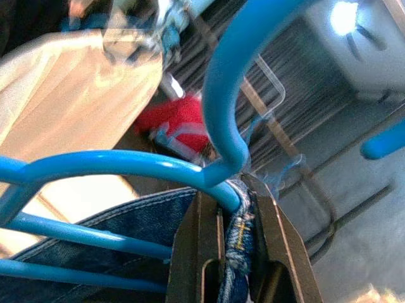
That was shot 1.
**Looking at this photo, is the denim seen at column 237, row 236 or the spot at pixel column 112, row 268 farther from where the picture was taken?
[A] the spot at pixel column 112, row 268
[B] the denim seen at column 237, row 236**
[A] the spot at pixel column 112, row 268

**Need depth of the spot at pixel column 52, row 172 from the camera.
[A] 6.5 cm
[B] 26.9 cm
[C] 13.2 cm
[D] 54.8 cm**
[A] 6.5 cm

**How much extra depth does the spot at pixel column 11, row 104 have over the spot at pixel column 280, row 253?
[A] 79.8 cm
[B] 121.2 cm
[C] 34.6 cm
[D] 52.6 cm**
[C] 34.6 cm

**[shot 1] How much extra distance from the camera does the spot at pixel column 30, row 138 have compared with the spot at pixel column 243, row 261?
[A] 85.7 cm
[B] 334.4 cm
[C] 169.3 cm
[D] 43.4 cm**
[D] 43.4 cm

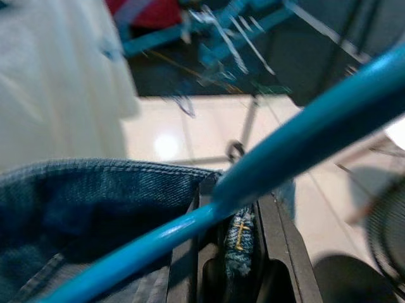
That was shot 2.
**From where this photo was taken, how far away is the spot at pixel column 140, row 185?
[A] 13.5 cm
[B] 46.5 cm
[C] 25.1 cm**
[A] 13.5 cm

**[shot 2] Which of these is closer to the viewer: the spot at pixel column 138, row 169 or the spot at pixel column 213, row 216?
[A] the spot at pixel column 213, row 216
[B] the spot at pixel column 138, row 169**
[A] the spot at pixel column 213, row 216

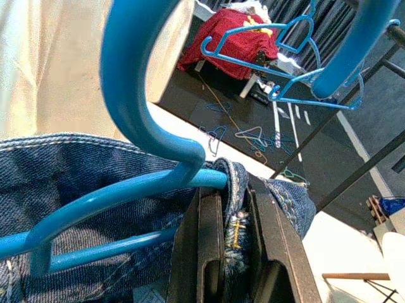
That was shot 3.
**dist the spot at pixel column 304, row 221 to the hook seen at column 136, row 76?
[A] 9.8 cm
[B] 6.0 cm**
[A] 9.8 cm

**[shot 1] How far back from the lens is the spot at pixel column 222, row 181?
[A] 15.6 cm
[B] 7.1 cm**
[B] 7.1 cm

